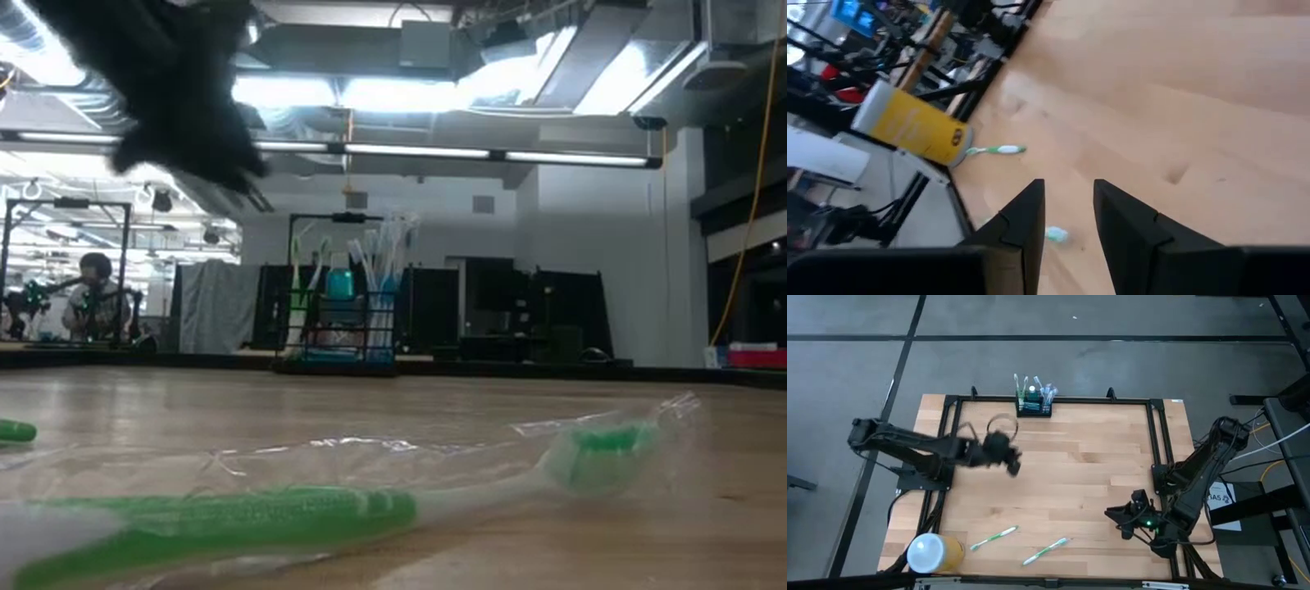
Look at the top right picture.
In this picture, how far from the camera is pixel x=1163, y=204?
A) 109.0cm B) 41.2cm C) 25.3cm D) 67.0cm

C

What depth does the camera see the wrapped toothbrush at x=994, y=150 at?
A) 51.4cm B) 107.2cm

A

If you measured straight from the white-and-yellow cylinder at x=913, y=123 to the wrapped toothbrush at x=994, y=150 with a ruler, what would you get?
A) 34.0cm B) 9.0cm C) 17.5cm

C

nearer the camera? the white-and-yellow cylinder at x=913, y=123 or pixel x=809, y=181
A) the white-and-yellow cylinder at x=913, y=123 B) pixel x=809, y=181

A

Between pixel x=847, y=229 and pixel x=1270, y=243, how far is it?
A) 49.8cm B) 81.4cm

B

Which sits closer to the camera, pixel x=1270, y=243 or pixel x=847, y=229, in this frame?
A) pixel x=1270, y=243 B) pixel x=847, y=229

A

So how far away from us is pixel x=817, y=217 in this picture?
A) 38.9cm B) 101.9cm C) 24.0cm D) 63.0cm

D

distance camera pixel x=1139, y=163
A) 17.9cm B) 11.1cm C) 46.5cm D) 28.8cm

D

